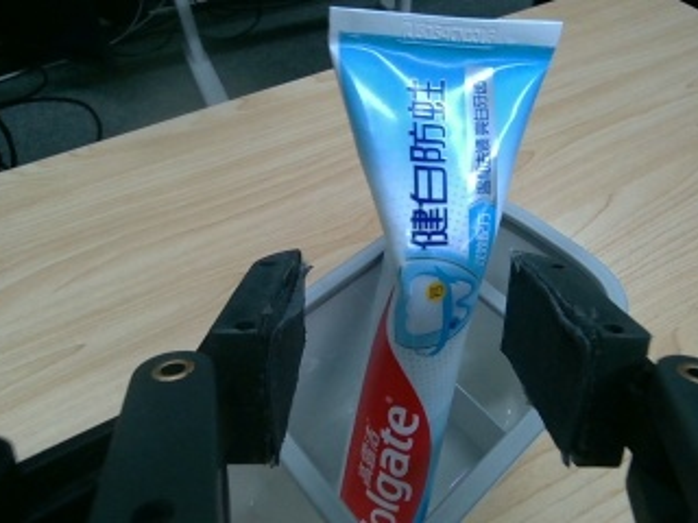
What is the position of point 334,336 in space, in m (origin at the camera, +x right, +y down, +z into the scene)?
(-0.005, 0.026, 0.167)

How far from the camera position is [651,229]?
30.6cm

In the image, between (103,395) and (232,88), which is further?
(232,88)

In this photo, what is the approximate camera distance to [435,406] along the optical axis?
0.449 feet

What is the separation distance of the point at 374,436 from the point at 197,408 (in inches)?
3.59

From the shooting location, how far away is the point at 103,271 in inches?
11.77

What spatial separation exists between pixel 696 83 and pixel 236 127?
1.289ft

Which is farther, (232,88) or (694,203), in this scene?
(232,88)

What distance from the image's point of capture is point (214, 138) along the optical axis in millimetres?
370

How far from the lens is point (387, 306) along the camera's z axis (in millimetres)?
131

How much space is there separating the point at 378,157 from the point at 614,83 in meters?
0.383

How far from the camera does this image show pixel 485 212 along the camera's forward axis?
11.9cm

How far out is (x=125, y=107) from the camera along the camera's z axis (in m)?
1.442

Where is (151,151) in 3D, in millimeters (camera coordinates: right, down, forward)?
(-150, -84, 364)

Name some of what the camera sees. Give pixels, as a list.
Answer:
- small grey container [563, 256]

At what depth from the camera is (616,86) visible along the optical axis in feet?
1.306

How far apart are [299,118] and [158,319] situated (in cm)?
19.5

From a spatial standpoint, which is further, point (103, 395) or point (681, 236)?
point (681, 236)
